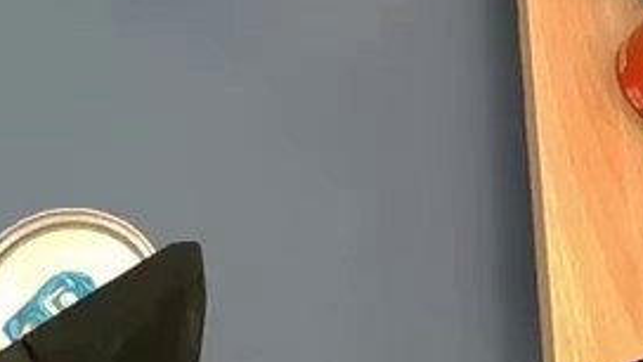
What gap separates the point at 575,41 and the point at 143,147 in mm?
228

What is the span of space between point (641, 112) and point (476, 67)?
3.85 inches

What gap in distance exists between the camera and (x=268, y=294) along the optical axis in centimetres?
35.4

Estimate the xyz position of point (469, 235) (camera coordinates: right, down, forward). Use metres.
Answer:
(0.076, 0.027, 0.386)

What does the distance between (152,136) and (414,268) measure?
5.60 inches

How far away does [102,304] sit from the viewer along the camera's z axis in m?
0.089

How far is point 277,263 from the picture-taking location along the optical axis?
1.185 feet

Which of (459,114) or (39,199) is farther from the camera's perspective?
(459,114)

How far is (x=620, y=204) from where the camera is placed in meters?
0.356

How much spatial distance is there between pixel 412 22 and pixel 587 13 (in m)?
0.097

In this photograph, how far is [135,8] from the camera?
0.402 meters

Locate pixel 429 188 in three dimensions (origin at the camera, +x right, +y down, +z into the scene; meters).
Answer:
(0.056, 0.003, 0.392)

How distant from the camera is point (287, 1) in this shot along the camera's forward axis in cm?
42.2

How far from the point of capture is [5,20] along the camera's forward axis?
1.265 feet

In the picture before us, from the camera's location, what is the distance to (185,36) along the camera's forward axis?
40.1 centimetres

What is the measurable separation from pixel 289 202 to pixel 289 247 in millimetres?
23

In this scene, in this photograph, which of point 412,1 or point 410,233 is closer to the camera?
point 410,233

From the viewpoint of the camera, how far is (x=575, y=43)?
1.290 ft

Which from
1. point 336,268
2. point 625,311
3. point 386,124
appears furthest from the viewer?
point 386,124

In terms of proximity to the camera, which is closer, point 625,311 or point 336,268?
point 625,311

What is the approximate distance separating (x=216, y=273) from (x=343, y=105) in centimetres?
11.3

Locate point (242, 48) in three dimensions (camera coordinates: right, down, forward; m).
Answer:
(-0.041, -0.070, 0.405)

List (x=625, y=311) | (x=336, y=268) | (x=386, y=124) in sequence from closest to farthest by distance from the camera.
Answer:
(x=625, y=311)
(x=336, y=268)
(x=386, y=124)
